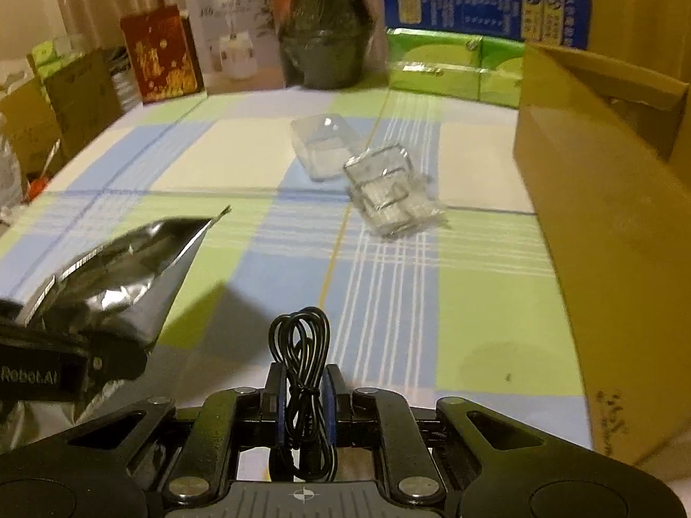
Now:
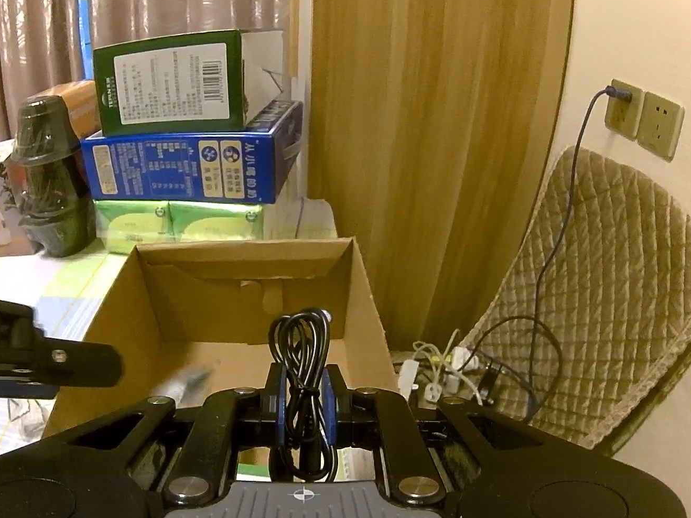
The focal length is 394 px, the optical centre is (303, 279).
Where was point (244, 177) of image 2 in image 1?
[562, 25]
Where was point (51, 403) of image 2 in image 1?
[415, 199]
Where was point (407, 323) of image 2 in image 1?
hidden
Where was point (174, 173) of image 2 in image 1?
[493, 9]
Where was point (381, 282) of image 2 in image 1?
hidden
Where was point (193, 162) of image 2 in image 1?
[515, 2]
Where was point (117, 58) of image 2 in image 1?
out of view
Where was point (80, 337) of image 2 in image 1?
[408, 148]
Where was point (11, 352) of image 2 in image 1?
on the gripper
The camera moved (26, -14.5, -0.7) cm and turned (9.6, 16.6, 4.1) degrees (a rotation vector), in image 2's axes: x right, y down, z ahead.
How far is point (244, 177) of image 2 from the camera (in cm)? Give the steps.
Same point in image 1: (562, 25)
Lens distortion: too large to triangulate
Depth by eye ≈ 46.4 cm
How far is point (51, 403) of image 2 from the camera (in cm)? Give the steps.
Same point in image 1: (415, 199)
Lens distortion: too large to triangulate
Depth by eye ≈ 33.6 cm
